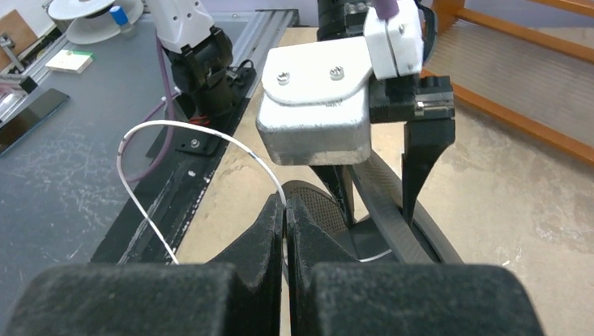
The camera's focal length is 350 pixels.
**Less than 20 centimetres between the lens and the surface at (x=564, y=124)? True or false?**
False

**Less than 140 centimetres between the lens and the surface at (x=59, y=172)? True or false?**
True

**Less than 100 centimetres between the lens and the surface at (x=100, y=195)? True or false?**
True

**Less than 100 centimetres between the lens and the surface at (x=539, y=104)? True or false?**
True

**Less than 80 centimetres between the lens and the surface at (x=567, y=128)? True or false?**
True

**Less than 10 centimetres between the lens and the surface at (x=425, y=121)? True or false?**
False

